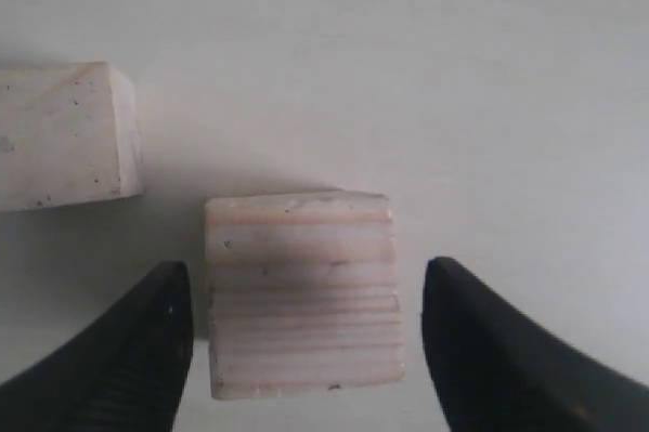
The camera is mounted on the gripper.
gripper centering move for the small wood cube at (306, 315):
left 0.0 in, then down 0.5 in
the small wood cube at (306, 315) depth (from camera):
5.4 in
